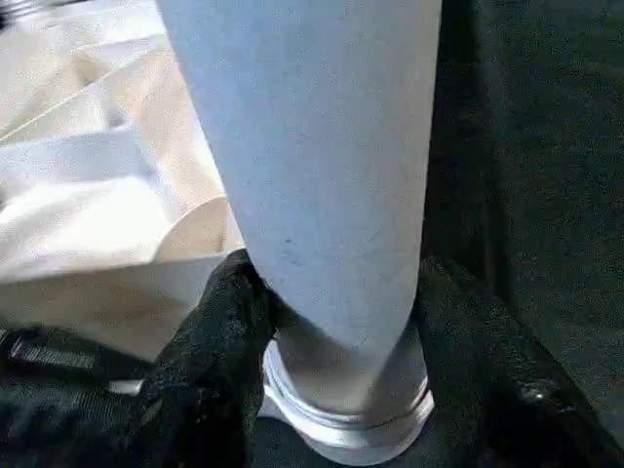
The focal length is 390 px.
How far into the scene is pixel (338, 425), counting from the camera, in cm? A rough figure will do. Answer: 12 cm.
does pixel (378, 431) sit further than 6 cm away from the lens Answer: Yes.
